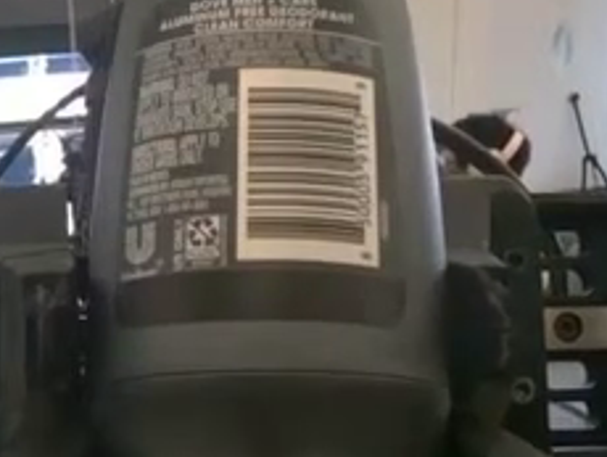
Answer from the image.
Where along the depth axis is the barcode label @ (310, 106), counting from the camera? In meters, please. Estimated at 0.096 m.
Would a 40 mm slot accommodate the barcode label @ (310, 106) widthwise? Yes.
